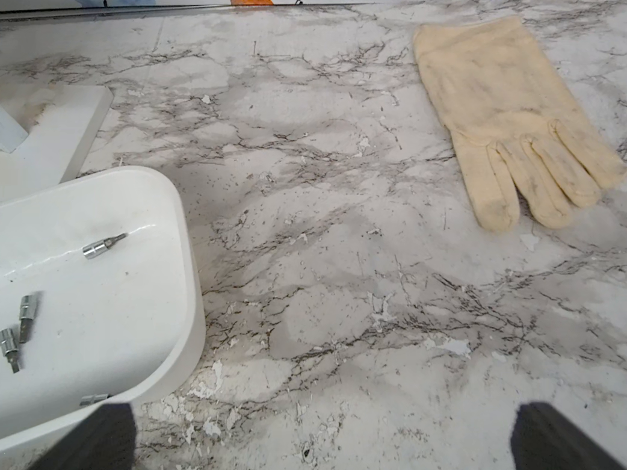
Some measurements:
**Question:** whats the distance to the cream glove at pixel (525, 138) from the gripper fingers
I need it in centimeters. Number only.
**Answer:** 35.2

